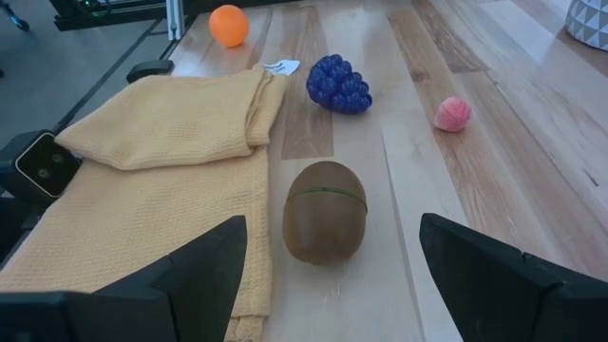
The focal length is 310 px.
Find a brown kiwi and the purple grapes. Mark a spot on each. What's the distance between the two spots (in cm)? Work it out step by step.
Brown kiwi: at (326, 211), depth: about 17.3 cm
Purple grapes: at (339, 85), depth: about 27.6 cm
Gap in the image plane: about 10.2 cm
Depth gap = 27.6 - 17.3 = 10.3 cm
Total distance = sqrt(gap in the image plane^2 + depth gap^2) = sqrt(10.2^2 + 10.3^2) = 14.5 cm
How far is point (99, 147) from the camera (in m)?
0.268
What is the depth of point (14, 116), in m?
2.227
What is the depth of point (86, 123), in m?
0.280
